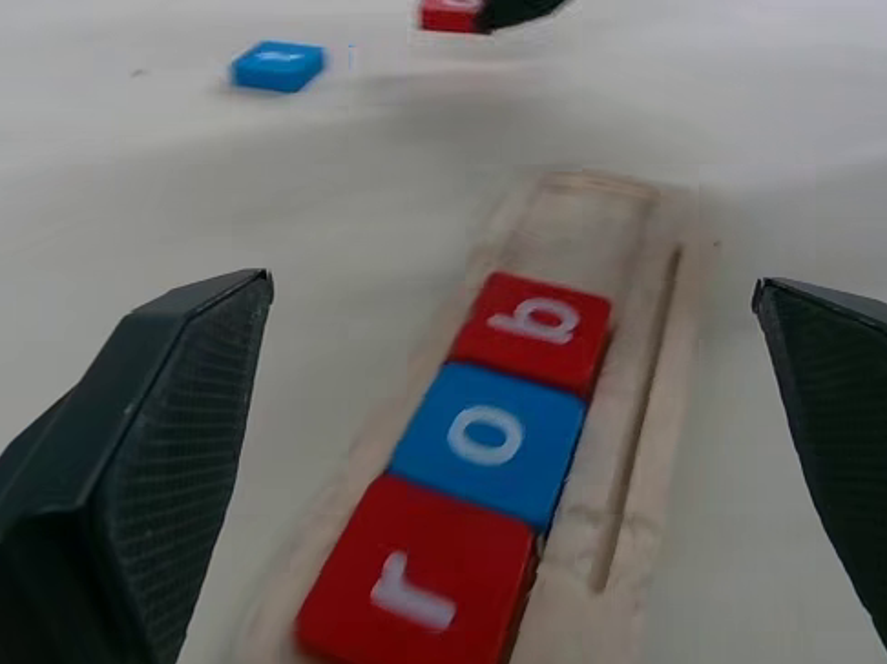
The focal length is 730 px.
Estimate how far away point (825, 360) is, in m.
0.086
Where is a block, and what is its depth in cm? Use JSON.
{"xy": [415, 599], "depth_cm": 10.7}
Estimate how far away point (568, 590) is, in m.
0.113
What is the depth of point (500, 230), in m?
0.197
